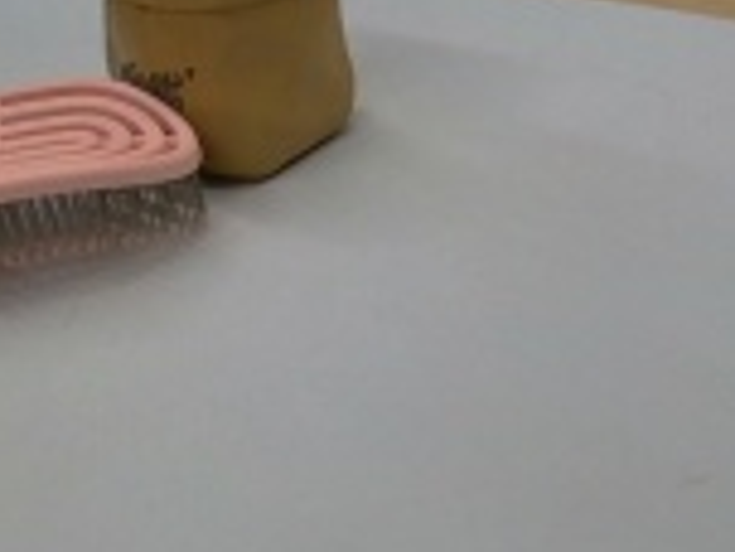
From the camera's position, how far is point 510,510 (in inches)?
8.48

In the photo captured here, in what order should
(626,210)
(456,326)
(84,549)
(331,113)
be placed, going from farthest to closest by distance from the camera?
(331,113) > (626,210) > (456,326) > (84,549)

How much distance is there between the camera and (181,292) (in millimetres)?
295

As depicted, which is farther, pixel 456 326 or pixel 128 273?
pixel 128 273

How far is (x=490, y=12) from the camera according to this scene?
17.42 inches

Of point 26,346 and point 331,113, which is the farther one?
point 331,113

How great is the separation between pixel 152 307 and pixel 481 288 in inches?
3.57

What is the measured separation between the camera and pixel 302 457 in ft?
0.77

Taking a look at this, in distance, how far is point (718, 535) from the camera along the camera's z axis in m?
0.20

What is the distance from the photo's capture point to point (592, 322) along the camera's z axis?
10.39 inches

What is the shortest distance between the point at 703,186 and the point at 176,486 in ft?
0.58

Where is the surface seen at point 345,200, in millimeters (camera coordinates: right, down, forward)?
(-7, -23, 328)

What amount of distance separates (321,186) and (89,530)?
149mm

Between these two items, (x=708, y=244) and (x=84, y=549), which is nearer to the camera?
(x=84, y=549)

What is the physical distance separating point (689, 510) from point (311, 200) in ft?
0.53

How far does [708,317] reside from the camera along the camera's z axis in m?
0.26

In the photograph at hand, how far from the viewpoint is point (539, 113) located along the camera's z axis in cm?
36.3

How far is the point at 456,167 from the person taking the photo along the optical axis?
13.28 inches

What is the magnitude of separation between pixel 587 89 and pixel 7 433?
0.747ft

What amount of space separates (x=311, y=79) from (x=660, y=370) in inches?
5.92

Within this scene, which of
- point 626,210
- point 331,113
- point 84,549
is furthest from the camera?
point 331,113

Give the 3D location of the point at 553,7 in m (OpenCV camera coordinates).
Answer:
(0.076, -0.110, 0.442)

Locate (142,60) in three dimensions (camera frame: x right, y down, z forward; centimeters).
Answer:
(-7.1, -6.7, 33.0)
